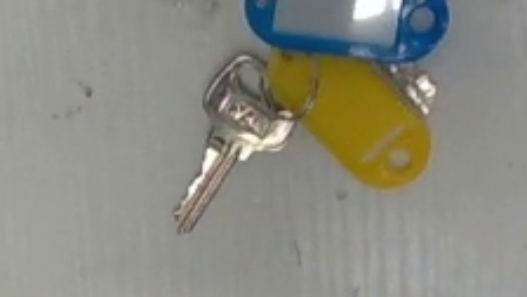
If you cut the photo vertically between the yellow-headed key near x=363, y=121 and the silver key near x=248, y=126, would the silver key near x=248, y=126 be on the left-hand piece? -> Yes
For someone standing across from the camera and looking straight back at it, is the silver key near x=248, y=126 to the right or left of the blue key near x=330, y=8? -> Right
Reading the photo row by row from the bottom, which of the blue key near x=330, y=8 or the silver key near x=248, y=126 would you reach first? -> The silver key
